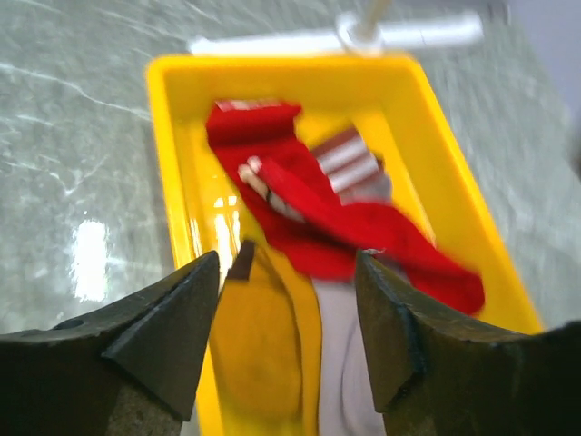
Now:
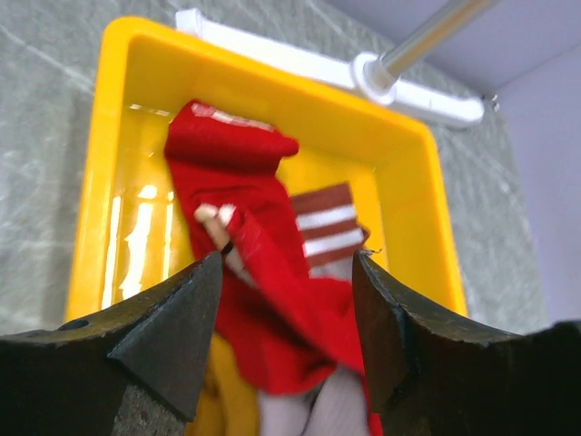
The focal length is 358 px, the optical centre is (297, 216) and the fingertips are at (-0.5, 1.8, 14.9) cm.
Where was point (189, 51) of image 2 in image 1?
[205, 68]
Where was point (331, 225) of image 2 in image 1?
[349, 162]
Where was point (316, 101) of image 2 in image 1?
[309, 70]
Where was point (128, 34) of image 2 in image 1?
[160, 70]
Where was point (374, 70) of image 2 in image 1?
[355, 26]
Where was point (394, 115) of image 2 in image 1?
[380, 60]
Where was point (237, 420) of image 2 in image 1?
[301, 304]
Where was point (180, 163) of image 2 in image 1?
[220, 147]
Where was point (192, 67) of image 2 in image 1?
[210, 79]
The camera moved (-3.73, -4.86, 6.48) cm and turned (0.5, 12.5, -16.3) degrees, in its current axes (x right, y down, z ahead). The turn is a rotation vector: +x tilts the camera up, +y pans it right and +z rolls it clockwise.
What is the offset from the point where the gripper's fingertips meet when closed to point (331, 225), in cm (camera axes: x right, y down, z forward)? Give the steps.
Same point in image 1: (349, 162)
Lens distortion: small
Corrected for the turn = (349, 162) rotated by (-0.5, -12.5, 16.3) degrees = (284, 171)
Shift in y = 171 - 225 = -54 px
Pixels from centre = 171 - 216 = -45 px
Depth = (focal length * move down - pixels from centre * move ahead) / shift = (358 * (-4.86) - (-45) * 6.48) / (-54) = (-1739.88 - (-291.6)) / (-54) = -1448.28 / (-54) = 26.8 cm
Right of the camera = (x - centre x) * depth / focal length = (331 - 297) * 26.8 / 358 = 2.5 cm
Down from the camera = (y - centre y) * depth / focal length = (225 - 216) * 26.8 / 358 = 0.7 cm
From the fingertips = (right, down, depth) - fingertips = (2.5, 0.7, 26.8) - (-0.5, 1.8, 14.9) = (3.0, -1.1, 11.9) cm
If I closed now, would that point be between the fingertips? no
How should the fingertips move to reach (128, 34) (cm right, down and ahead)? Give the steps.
Same point in image 1: (160, 70)
Lens distortion: small
Corrected for the turn = (160, 70) rotated by (-0.5, -12.5, 16.3) degrees = (116, 11)
Shift in y = 11 - 34 = -23 px
Pixels from centre = 11 - 216 = -205 px
Depth = (focal length * move down - pixels from centre * move ahead) / shift = (358 * (-4.86) - (-205) * 6.48) / (-23) = (-1739.88 - (-1328.4)) / (-23) = -411.48 / (-23) = 17.9 cm
Right of the camera ≈ -8.5 cm
Down from the camera ≈ -9.3 cm
From the fingertips = (right, down, depth) - fingertips = (-8.5, -9.3, 17.9) - (-0.5, 1.8, 14.9) = (-8.0, -11.1, 3.0) cm
If I closed now, would that point be between the fingertips? no
